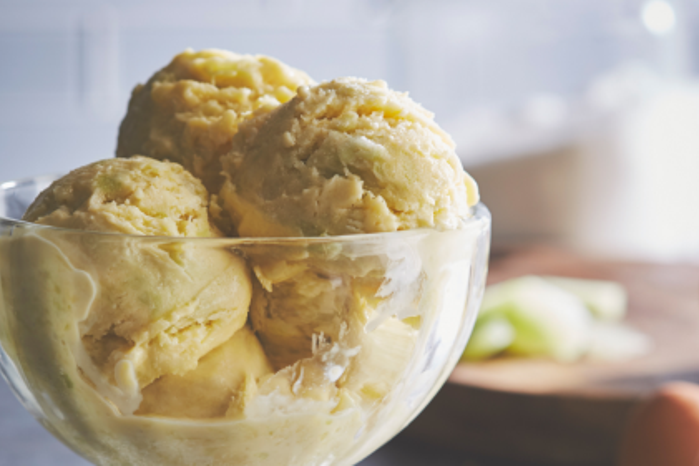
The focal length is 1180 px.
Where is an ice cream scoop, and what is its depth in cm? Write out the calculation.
Position in the image: (334, 194)
Edge pixels: (264, 344), (391, 92)
Size in pixels = √((391 − 264)² + (344 − 92)²) = 282 px
Actual size ≈ 5.8 cm
Depth = focal length × actual size ÷ size in pixels = 1180 × 5.8 ÷ 282 = 24.3 cm
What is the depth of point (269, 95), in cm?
28.1
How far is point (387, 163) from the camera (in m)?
0.244
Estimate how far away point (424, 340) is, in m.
0.238
